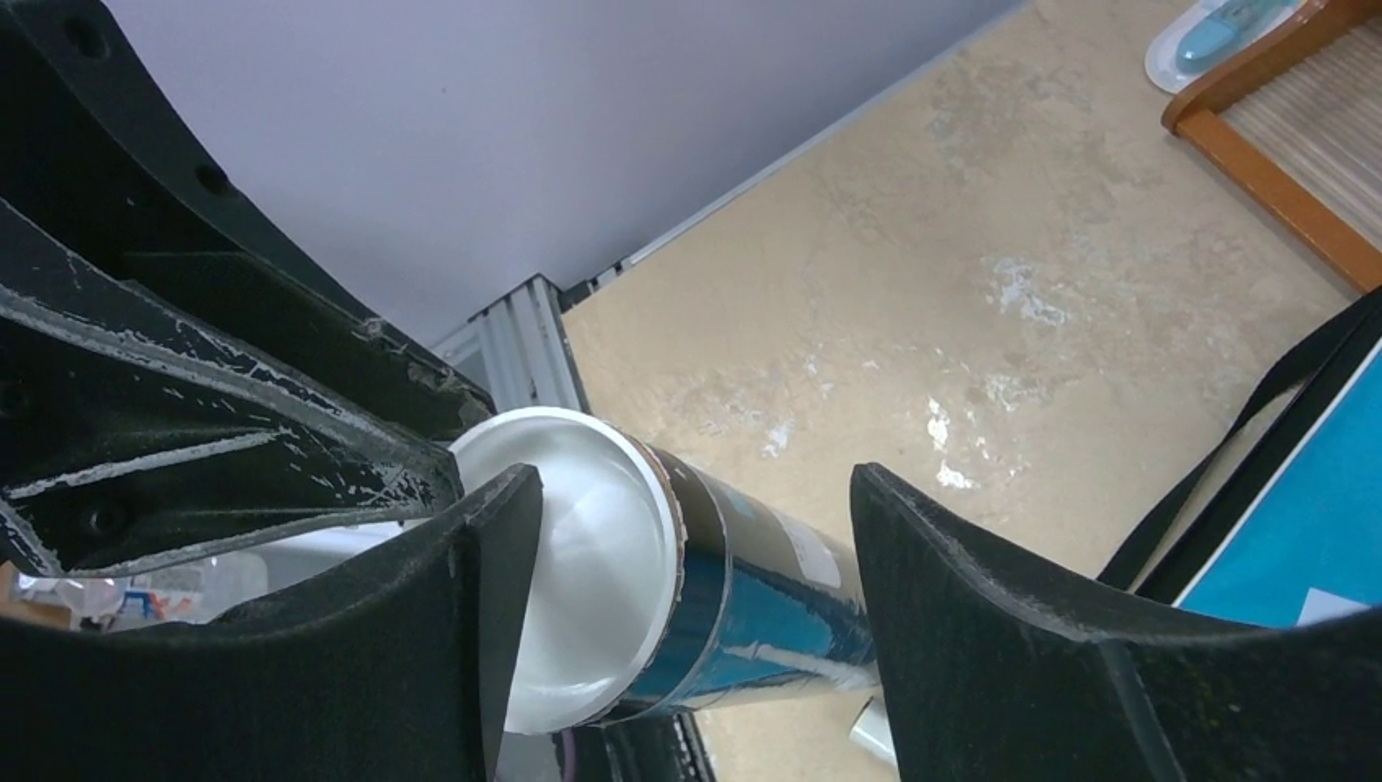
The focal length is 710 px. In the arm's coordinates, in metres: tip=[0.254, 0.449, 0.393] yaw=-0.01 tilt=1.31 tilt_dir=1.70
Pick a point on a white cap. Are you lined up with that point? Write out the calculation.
White cap: pixel (607, 566)
Where the gripper would land, going straight down: (784, 523)
Error right in the picture ≈ -0.020 m
Error up in the picture ≈ -0.018 m
Picture right, in the arm's axes = (cos(yaw), sin(yaw)) = (cos(-0.01), sin(-0.01)) = (1.000, -0.010)
Picture up, in the arm's axes = (-sin(yaw), cos(yaw)) = (0.010, 1.000)
Move = error right × picture right + error up × picture up = -0.020 × (1.000, -0.010) + (-0.018) × (0.010, 1.000) = (-0.020, -0.018) m
Target = tip + move = (0.254, 0.449) + (-0.020, -0.018) = (0.234, 0.431) m
Distance to move = √((-0.020)² + (-0.018)²) = 0.027 m
Lined up (within 0.02 m)? 0.027 ≥ 0.02, so no
